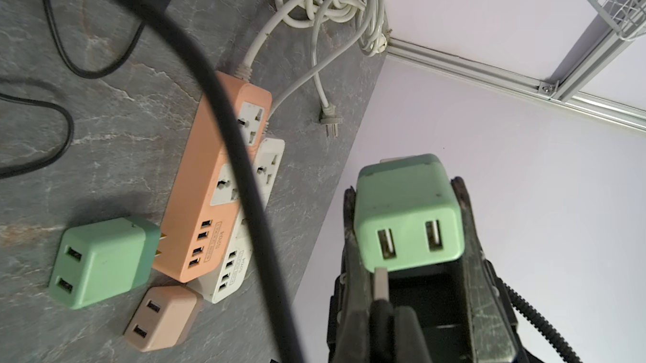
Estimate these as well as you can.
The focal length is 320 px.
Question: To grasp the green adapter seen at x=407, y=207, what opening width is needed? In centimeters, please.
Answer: 3.4 cm.

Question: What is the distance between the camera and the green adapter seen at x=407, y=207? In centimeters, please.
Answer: 10.6 cm.

